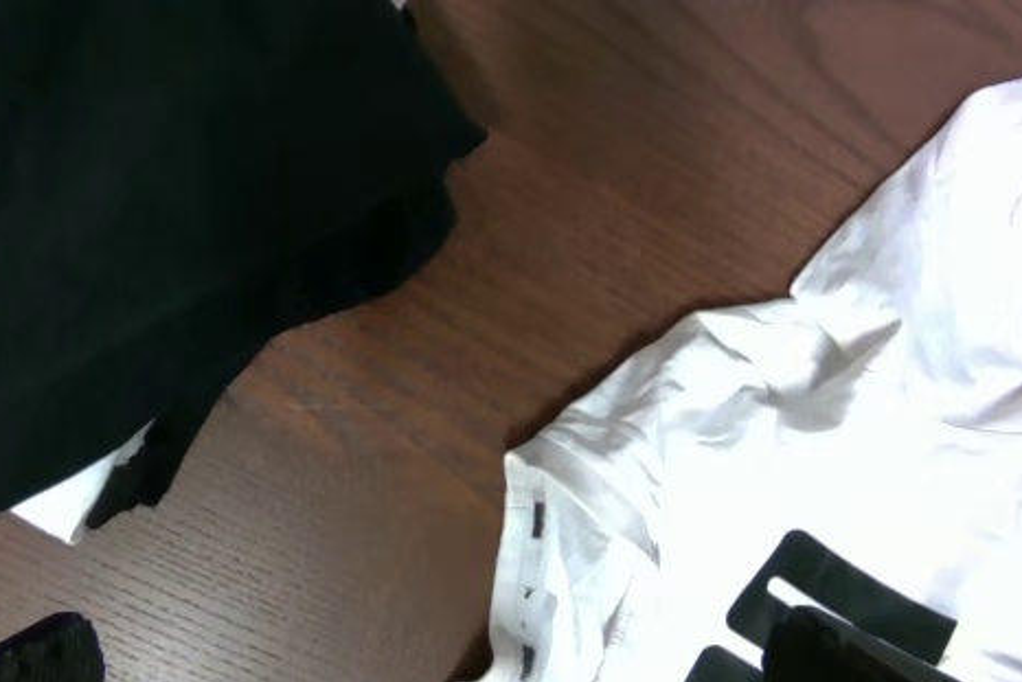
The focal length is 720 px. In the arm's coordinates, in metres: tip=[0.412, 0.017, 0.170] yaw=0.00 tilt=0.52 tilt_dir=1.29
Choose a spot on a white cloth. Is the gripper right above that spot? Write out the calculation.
White cloth: pixel (884, 413)
Going straight down, the gripper lands at: (359, 501)
Offset right in the picture ≈ 0.216 m
Offset up in the picture ≈ 0.037 m
Picture right, in the arm's axes = (cos(yaw), sin(yaw)) = (cos(0.00), sin(0.00)) = (1.000, 0.000)
Picture up, in the arm's axes = (-sin(yaw), cos(yaw)) = (0.000, 1.000)
Move = offset right × picture right + offset up × picture up = 0.216 × (1.000, 0.000) + 0.037 × (0.000, 1.000) = (0.216, 0.037) m
New position = tip + move = (0.412, 0.017) + (0.216, 0.037) = (0.628, 0.054) m
Length of the move = √(0.216² + 0.037²) = 0.219 m
Lined up (within 0.02 m)? 0.219 ≥ 0.02, so no
